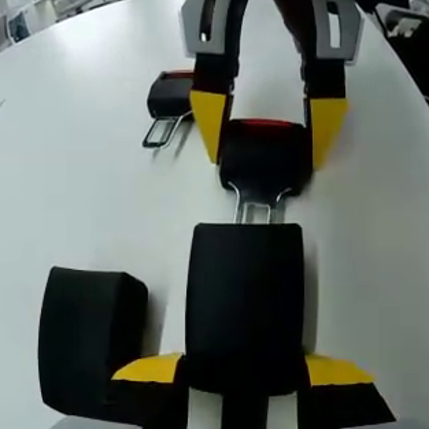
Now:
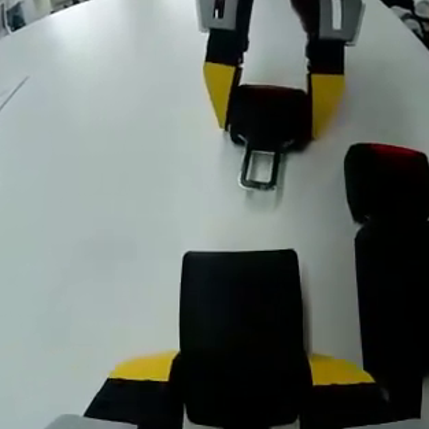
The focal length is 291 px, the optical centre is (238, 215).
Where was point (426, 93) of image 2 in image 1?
[365, 89]
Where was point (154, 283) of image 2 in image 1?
hidden
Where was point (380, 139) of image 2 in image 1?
hidden
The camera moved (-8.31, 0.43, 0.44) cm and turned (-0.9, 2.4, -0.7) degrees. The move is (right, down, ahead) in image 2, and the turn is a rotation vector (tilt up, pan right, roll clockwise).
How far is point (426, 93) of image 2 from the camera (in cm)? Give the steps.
Match in image 1: (365, 89)
Lens distortion: too large to triangulate
Estimated depth ~ 23.5 cm
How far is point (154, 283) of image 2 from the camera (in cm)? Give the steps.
Match in image 1: hidden, so can't triangulate
Estimated depth ~ 15.1 cm
